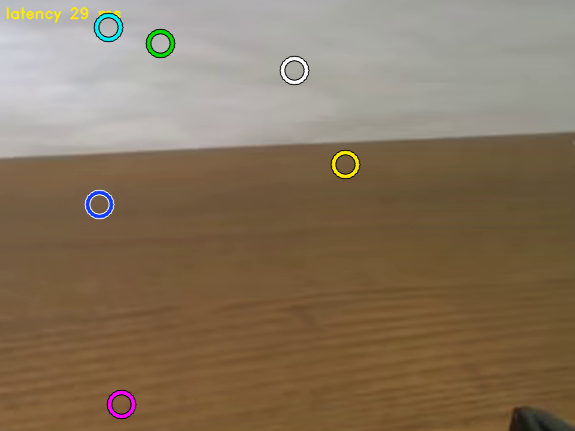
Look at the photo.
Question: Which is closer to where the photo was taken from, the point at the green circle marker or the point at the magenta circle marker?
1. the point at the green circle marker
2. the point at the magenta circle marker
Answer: 2

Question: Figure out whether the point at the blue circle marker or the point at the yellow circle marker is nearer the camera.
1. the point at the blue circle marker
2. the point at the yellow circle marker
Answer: 1

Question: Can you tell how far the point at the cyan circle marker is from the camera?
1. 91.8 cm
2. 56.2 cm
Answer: 2

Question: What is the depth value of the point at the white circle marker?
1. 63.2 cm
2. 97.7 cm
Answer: 1

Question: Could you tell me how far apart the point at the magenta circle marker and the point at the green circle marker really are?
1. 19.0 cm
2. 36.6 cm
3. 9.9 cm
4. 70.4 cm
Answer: 2

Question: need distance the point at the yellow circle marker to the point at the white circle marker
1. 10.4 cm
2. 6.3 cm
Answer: 1

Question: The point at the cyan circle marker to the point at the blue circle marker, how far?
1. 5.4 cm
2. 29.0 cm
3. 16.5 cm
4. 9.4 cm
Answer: 3

